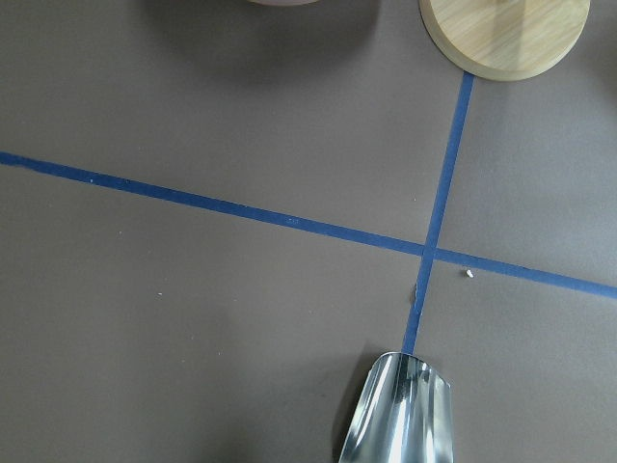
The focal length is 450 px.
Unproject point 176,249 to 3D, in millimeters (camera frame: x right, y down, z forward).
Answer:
(-110, 16, 369)

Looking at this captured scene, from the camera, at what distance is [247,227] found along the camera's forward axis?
0.373 meters

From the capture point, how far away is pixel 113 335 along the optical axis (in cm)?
36.5

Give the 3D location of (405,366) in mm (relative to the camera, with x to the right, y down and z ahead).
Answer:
(80, 114, 374)

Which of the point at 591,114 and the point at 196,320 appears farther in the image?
the point at 591,114

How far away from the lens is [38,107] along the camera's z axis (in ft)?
1.181

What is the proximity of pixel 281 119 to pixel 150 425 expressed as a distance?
27.7 centimetres

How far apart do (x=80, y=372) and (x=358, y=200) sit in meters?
0.269

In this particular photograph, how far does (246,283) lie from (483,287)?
0.205m

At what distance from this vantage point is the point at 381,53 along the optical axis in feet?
1.248

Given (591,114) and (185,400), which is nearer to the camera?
(185,400)

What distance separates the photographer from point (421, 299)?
0.383m

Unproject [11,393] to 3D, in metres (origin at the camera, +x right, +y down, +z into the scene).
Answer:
(-0.242, 0.132, 0.359)

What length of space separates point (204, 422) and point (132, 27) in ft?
1.086

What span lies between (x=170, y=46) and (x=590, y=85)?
0.366 metres

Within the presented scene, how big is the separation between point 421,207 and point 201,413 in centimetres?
25.4

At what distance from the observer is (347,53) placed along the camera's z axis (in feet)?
1.241

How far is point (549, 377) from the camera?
392 mm

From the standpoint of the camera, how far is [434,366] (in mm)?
384

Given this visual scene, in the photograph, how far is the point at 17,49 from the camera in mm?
359
